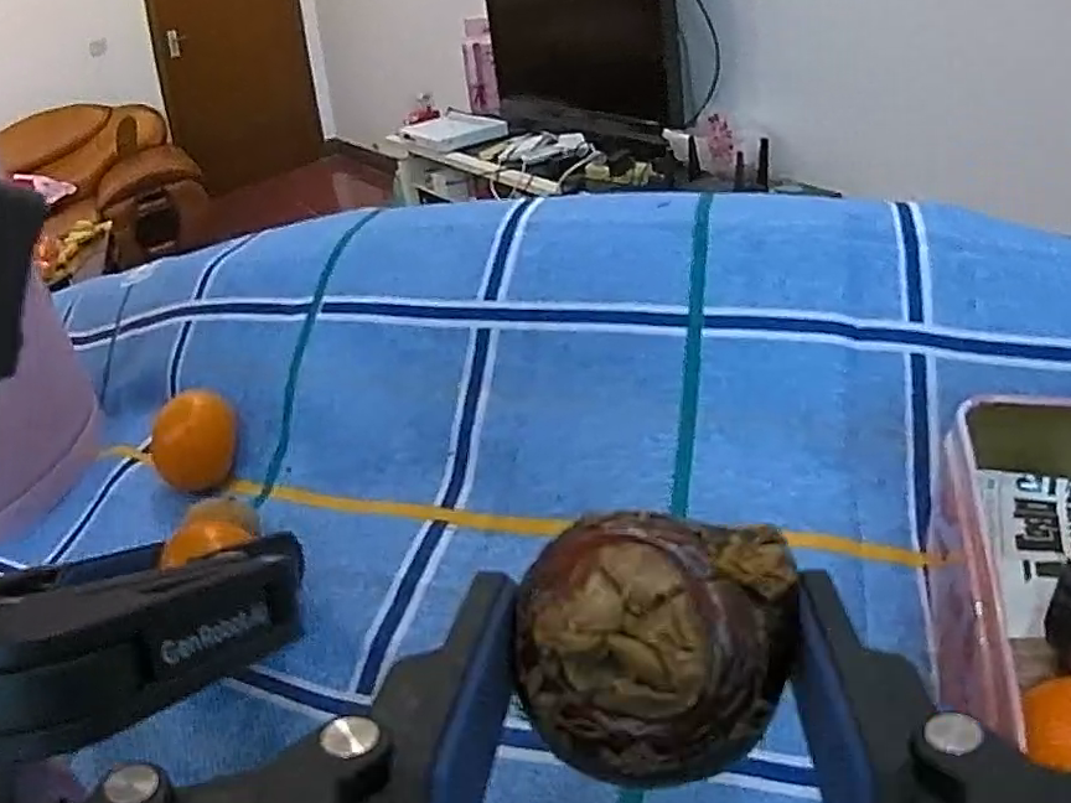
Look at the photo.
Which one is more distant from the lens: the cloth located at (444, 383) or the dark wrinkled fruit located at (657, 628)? the cloth
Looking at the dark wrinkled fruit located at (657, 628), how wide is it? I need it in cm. 4.0 centimeters
